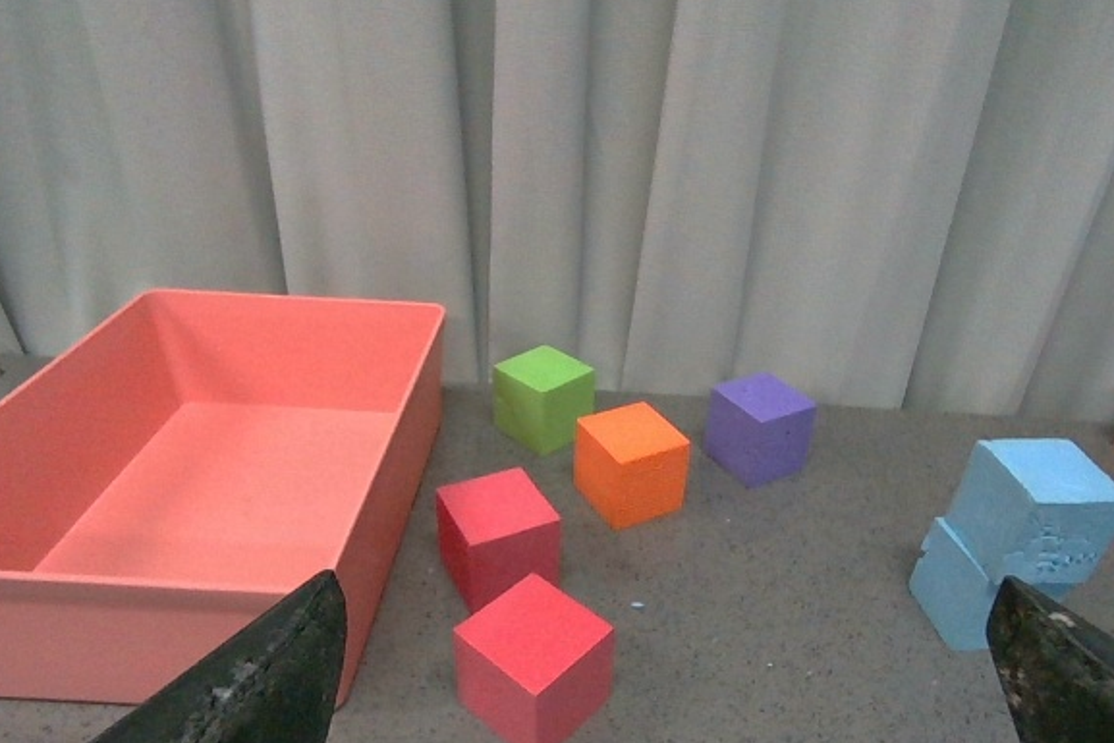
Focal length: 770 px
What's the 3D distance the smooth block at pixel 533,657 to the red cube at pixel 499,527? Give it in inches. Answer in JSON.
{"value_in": 4.0}
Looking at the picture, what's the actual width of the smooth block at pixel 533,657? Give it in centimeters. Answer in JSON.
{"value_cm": 7.9}
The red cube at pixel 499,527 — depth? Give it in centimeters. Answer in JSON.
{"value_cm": 45.6}
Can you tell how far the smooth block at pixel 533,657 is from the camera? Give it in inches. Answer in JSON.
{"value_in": 14.8}
